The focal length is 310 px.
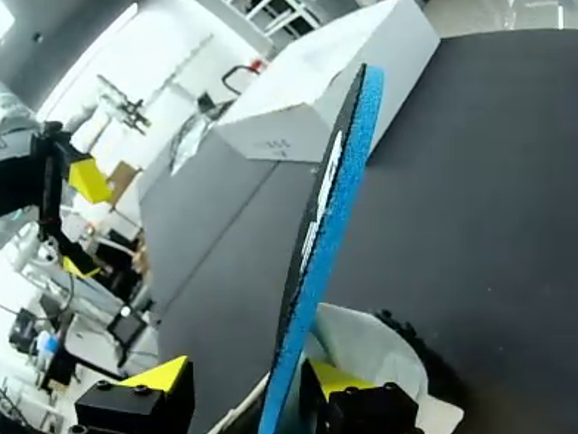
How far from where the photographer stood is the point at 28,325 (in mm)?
3354

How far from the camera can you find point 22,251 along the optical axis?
128.7cm

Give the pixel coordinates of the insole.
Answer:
[329,198]

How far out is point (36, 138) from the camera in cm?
21.7

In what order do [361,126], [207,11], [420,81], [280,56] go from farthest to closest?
1. [207,11]
2. [280,56]
3. [420,81]
4. [361,126]

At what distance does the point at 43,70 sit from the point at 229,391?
5.237 metres

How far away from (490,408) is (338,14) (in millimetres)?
3500

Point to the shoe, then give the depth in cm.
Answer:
(379, 337), 12.8 cm

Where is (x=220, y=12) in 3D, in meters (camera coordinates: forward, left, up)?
(4.174, 0.968, 3.326)

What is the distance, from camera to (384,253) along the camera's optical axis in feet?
0.889

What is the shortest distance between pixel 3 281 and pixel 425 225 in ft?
18.656

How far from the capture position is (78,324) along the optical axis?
1.817m

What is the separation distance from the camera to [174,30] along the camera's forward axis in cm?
406.4

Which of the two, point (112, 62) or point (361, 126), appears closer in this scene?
point (361, 126)

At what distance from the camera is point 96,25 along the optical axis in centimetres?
346.6

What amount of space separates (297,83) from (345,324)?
1.215 ft

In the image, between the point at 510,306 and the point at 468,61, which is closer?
the point at 510,306

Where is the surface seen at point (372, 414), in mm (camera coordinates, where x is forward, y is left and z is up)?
(70, -24, -52)

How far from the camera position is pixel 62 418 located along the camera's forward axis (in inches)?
107.61
